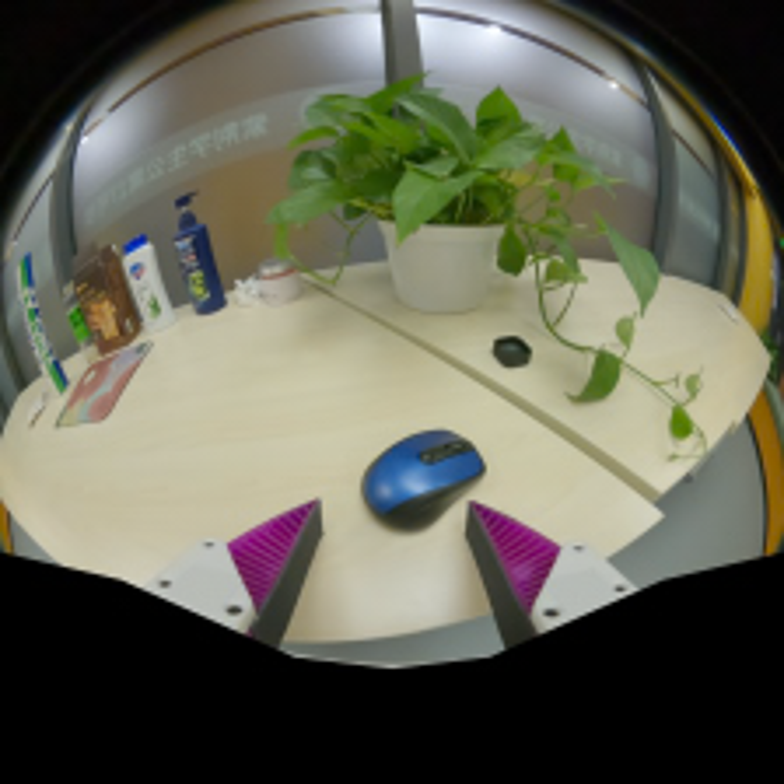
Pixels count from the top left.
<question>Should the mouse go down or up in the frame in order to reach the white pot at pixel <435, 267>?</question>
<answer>up</answer>
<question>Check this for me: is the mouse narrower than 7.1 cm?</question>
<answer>Yes</answer>
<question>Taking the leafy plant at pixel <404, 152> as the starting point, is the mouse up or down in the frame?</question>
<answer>down</answer>
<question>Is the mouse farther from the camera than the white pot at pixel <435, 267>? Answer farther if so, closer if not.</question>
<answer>closer</answer>
